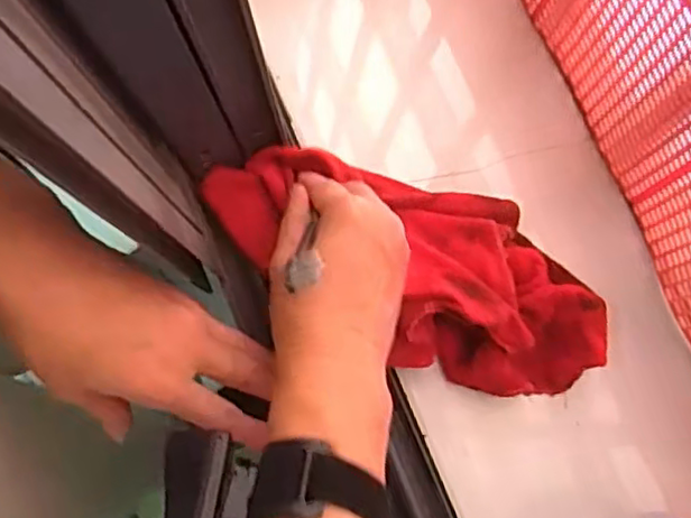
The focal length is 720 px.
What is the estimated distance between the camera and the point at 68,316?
0.325 metres

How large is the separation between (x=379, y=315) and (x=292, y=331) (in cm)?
4.5

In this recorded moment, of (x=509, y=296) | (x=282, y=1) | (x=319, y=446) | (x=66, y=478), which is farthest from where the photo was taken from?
(x=282, y=1)

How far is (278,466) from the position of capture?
1.012ft

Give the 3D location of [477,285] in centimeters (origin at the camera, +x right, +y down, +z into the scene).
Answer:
(7.8, 1.6, 42.7)

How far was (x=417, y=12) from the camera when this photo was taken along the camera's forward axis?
70.7 centimetres

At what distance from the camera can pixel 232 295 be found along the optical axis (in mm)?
434

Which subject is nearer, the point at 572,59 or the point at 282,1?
the point at 572,59

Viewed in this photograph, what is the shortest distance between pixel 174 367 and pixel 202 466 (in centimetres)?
5.5

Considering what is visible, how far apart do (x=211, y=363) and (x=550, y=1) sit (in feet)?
1.082

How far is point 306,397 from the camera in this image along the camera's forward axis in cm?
32.5

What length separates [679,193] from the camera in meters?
0.431

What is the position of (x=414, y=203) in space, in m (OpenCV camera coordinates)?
(0.044, -0.035, 0.456)

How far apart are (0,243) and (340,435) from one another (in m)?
0.168

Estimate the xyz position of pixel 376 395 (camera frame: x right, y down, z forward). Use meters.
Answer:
(0.015, 0.064, 0.342)

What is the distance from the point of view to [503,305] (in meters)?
0.422

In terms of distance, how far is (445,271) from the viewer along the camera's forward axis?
1.416 ft

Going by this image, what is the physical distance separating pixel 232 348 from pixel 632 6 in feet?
0.964

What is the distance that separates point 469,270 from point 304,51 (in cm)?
86.8

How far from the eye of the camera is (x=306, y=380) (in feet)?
1.081

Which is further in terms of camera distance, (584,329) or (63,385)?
(584,329)

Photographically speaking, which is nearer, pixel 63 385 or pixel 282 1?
pixel 63 385

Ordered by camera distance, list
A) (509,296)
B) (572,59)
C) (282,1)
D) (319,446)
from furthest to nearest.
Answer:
1. (282,1)
2. (572,59)
3. (509,296)
4. (319,446)
